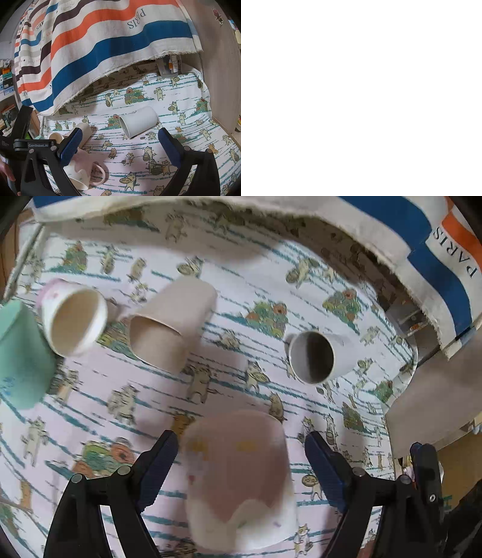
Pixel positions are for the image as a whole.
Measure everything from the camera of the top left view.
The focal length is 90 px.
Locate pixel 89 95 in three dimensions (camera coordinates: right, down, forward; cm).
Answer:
(-14.2, -2.8, 40.4)

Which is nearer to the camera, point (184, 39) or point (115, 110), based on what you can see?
point (184, 39)

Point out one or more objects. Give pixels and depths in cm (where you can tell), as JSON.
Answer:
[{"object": "striped cloth", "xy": [105, 45], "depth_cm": 23.9}, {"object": "white cup", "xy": [137, 123], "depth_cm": 26.3}, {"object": "wooden panel", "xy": [218, 75]}]

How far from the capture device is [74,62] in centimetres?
27.6

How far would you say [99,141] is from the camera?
1.026ft

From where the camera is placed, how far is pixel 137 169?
0.169m

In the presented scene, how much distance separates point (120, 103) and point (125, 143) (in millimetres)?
155

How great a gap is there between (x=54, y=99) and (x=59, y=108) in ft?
0.136

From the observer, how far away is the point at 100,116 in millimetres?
397

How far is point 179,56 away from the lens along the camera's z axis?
294mm

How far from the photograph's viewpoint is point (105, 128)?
15.25 inches

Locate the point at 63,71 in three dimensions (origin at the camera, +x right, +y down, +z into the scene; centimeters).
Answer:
(-19.6, -10.3, 26.2)

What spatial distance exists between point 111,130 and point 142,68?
331mm

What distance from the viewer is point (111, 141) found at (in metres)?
0.304

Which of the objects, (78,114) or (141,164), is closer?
(141,164)

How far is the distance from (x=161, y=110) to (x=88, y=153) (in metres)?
0.303

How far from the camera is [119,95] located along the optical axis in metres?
0.349

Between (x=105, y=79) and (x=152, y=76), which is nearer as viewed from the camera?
(x=152, y=76)
